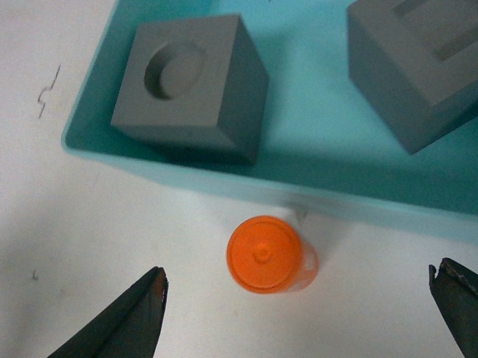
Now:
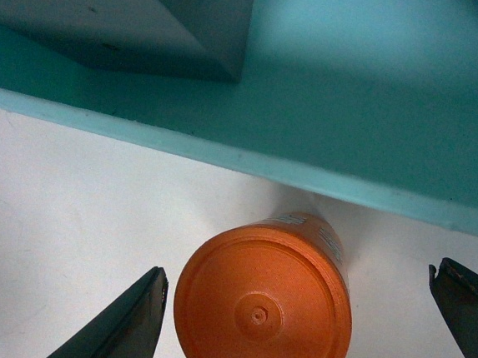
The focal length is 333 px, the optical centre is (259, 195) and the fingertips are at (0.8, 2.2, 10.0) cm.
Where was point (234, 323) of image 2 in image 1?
[251, 257]
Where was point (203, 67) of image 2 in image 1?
[234, 158]
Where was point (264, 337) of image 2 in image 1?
[264, 261]
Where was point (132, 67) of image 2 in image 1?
[193, 158]
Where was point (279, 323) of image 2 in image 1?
[271, 255]
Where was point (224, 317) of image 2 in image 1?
[247, 254]
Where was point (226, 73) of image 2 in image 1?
[247, 160]
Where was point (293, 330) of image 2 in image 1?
[277, 257]
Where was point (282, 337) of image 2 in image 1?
[272, 261]
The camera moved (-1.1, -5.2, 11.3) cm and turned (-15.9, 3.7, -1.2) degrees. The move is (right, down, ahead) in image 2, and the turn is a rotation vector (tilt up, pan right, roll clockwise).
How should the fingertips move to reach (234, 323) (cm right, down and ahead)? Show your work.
Match in image 1: (251, 257)
Lens distortion: small
Corrected for the turn = (251, 257) rotated by (15.9, -3.7, 1.2) degrees = (229, 163)
Parallax in y = 163 − 323 = -160 px
Pixels from centre = 163 − 195 = -32 px
Depth = (focal length × move down − pixels from centre × move ahead) ÷ parallax = (333 × (-5.2) − (-32) × 11.3) ÷ (-160) = (-1731.6 − (-361.6)) ÷ (-160) = -1370 ÷ (-160) = 8.6 cm
Right of the camera = (x − centre x) × depth ÷ focal length = (234 − 259) × 8.6 ÷ 333 = -0.6 cm
Down from the camera = (y − centre y) × depth ÷ focal length = (323 − 195) × 8.6 ÷ 333 = 3.3 cm
Offset = (right, down, depth) − fingertips = (-0.6, 3.3, 8.6) − (0.8, 2.2, 10.0) = (-1.4, 1.1, -1.4) cm
Between the fingers? yes
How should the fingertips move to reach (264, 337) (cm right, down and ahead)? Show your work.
Match in image 1: (264, 261)
Lens distortion: small
Corrected for the turn = (264, 261) rotated by (15.9, -3.7, 1.2) degrees = (242, 168)
Parallax in y = 168 − 337 = -169 px
Pixels from centre = 168 − 195 = -27 px
Depth = (focal length × move down − pixels from centre × move ahead) ÷ parallax = (333 × (-5.2) − (-27) × 11.3) ÷ (-169) = (-1731.6 − (-305.1)) ÷ (-169) = -1426.5 ÷ (-169) = 8.4 cm
Right of the camera = (x − centre x) × depth ÷ focal length = (264 − 259) × 8.4 ÷ 333 = 0.1 cm
Down from the camera = (y − centre y) × depth ÷ focal length = (337 − 195) × 8.4 ÷ 333 = 3.6 cm
Offset = (right, down, depth) − fingertips = (0.1, 3.6, 8.4) − (0.8, 2.2, 10.0) = (-0.7, 1.4, -1.6) cm
Between the fingers? yes
